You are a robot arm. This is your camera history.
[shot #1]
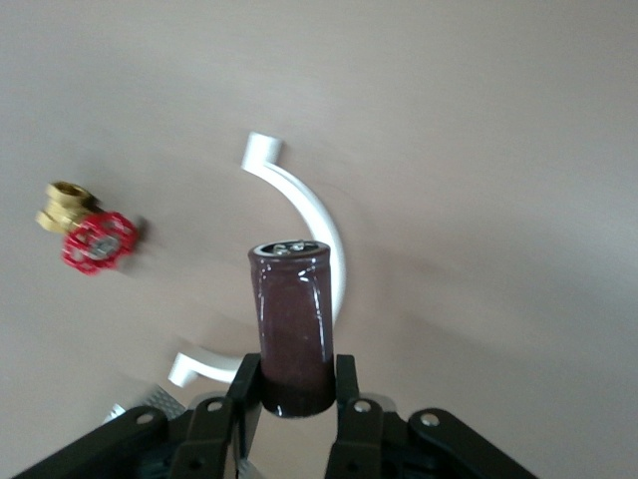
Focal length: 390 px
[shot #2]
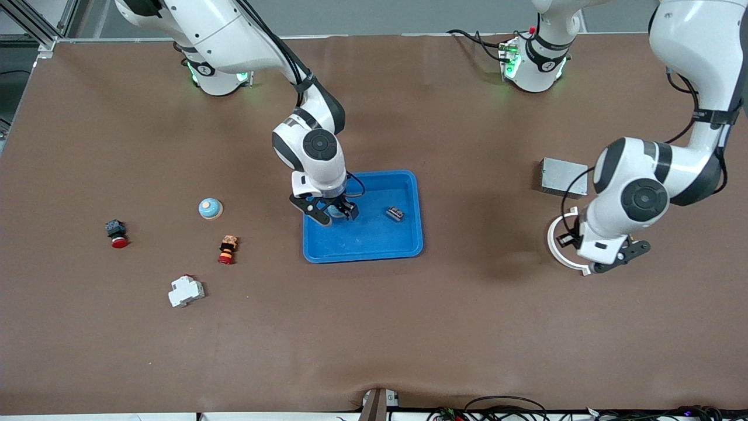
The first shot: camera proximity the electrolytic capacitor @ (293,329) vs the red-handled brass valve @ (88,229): The electrolytic capacitor.
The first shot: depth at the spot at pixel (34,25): 29 centimeters.
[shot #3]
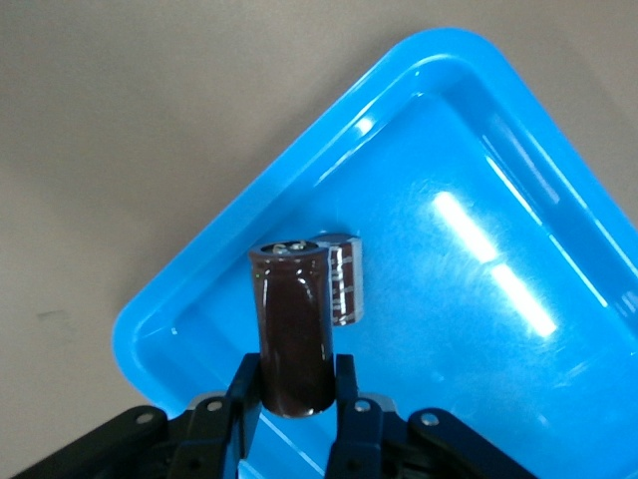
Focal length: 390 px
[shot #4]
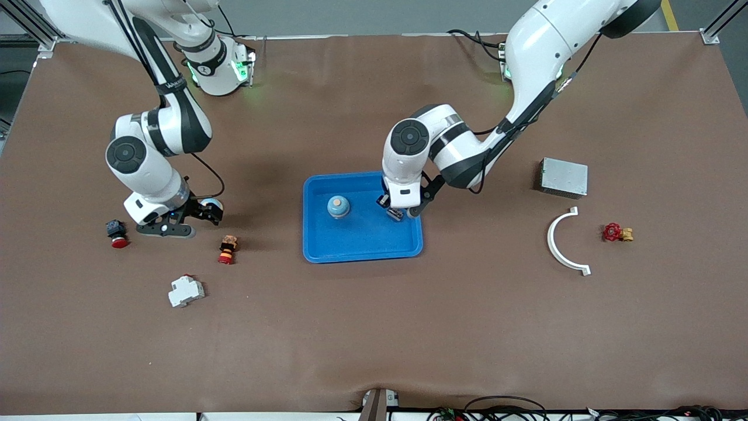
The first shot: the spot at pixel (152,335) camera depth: 32 centimeters.
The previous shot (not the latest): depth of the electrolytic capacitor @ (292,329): 13 centimeters.
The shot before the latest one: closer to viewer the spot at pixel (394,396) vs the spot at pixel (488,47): The spot at pixel (488,47).
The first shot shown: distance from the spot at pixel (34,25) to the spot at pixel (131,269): 20 centimeters.
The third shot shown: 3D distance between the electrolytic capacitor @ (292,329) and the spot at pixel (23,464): 29 centimeters.
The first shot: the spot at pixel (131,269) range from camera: 31 centimeters.
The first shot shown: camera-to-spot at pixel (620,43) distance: 22 centimeters.
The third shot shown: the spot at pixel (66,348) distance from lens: 26 centimeters.
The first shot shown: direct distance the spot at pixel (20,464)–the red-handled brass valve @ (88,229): 28 centimeters.
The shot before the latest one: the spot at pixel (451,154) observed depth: 21 centimeters.
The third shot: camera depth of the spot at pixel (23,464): 28 centimeters.
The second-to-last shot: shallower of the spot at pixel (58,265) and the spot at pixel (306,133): The spot at pixel (306,133).
